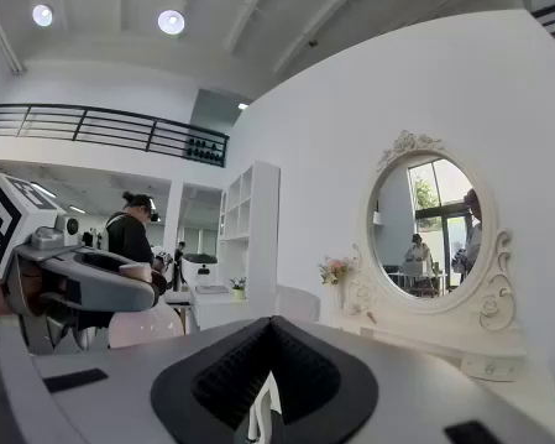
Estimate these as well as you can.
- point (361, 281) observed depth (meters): 0.808
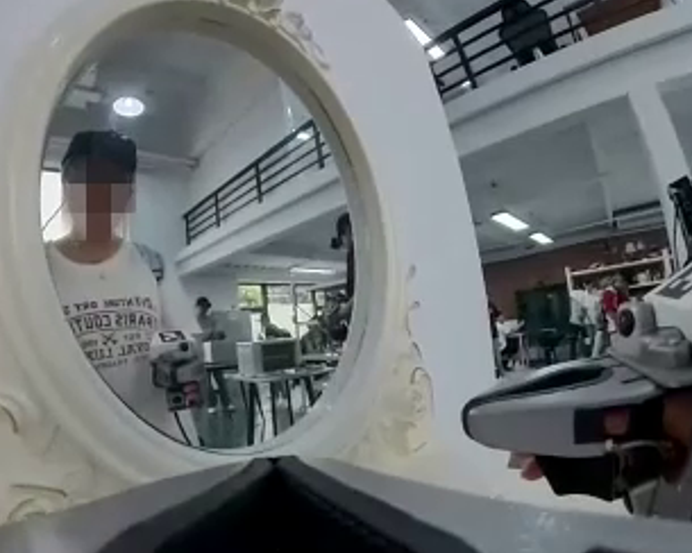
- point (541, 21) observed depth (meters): 2.668
